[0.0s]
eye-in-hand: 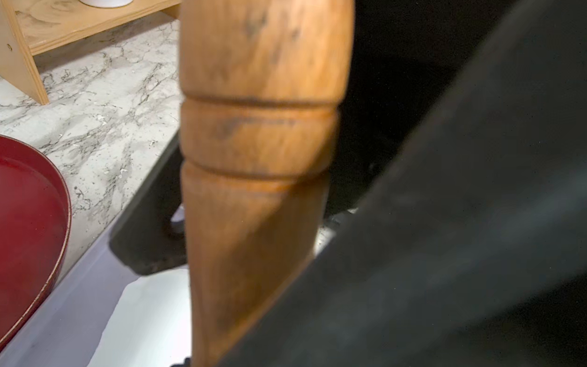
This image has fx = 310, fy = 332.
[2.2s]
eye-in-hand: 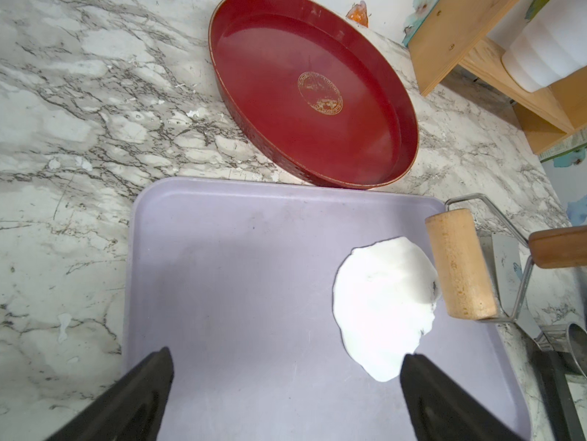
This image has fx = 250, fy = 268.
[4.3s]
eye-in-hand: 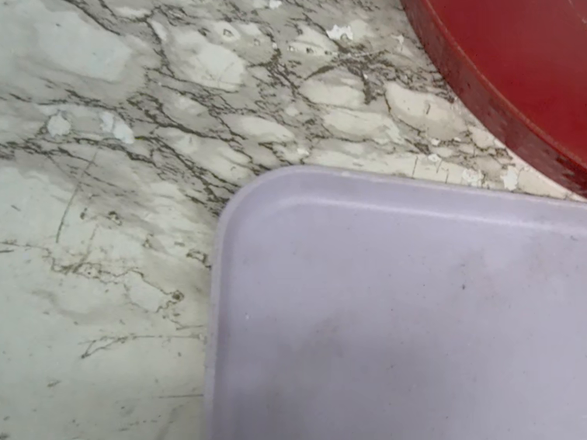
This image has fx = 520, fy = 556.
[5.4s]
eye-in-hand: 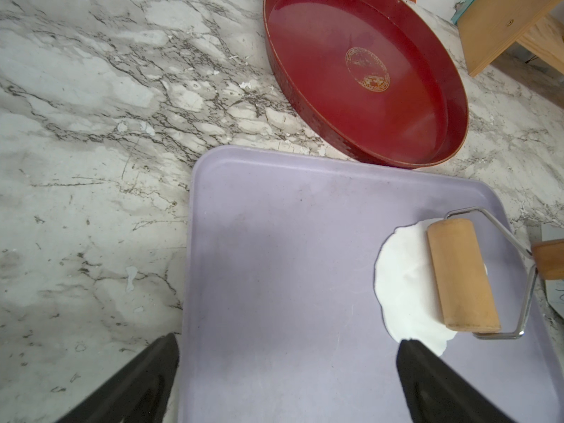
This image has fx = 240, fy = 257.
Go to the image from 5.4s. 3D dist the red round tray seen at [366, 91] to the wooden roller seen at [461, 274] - 23 centimetres.
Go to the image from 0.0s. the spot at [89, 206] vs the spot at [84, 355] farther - The spot at [89, 206].
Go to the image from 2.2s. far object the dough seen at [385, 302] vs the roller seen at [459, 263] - The dough.
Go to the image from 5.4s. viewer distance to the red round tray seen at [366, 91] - 31 centimetres.
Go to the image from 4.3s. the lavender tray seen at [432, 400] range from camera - 19 centimetres.
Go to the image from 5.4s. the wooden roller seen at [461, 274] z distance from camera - 21 centimetres.
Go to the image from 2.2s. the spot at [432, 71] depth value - 46 centimetres.
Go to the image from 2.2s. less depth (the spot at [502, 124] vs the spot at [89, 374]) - The spot at [89, 374].
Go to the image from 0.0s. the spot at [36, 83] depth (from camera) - 39 centimetres.
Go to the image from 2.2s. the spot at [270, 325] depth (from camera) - 20 centimetres.
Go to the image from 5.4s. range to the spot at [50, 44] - 20 centimetres.
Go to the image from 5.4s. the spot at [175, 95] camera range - 22 centimetres.
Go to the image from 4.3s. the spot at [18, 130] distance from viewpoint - 23 centimetres.
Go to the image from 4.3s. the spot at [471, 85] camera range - 24 centimetres.
